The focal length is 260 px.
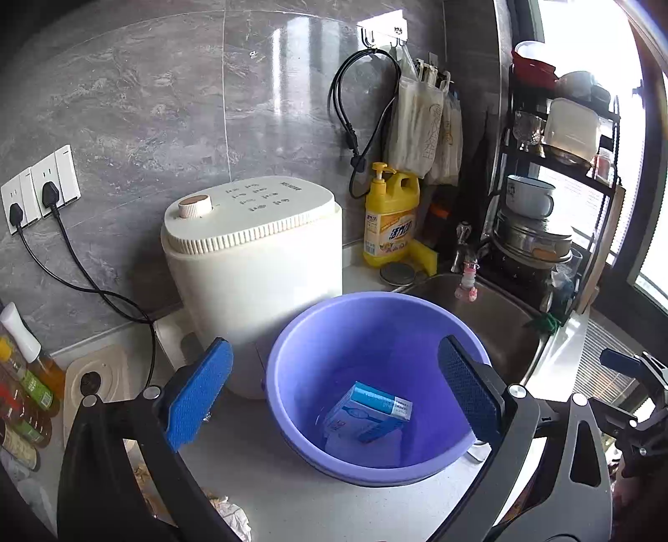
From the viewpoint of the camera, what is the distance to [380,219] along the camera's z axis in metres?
0.52

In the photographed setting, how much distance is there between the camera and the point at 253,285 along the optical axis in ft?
0.73

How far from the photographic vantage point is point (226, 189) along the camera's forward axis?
12.36 inches

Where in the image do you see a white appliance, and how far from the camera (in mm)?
(251,267), 214 mm

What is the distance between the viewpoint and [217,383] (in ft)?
0.31

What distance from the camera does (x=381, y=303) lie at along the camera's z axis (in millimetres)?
272

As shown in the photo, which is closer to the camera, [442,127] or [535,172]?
[442,127]

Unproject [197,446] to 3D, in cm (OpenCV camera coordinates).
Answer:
(-18.3, 24.2, 24.7)

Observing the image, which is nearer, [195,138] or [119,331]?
[195,138]

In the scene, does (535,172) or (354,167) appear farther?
(535,172)

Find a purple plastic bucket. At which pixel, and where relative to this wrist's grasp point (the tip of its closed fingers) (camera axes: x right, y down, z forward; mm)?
(292, 359), offset (-37, 51, 96)

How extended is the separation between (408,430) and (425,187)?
56.5 centimetres

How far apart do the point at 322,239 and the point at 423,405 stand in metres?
0.23

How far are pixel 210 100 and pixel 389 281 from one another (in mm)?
489

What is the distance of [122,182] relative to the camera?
0.27m

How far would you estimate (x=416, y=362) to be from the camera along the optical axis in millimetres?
279

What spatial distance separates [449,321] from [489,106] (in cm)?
58.7

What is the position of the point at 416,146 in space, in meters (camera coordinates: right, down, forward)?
(0.175, -0.256, 0.481)

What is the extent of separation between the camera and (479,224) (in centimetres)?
59.0
